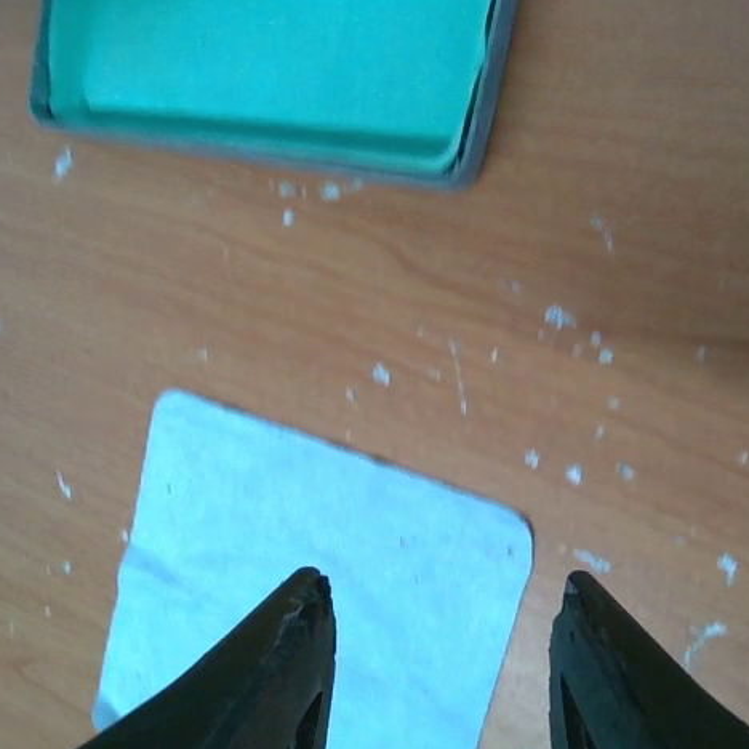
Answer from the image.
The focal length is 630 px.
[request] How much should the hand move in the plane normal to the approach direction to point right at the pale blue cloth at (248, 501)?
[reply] 65 mm left / 61 mm down
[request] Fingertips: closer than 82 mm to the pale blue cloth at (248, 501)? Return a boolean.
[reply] false
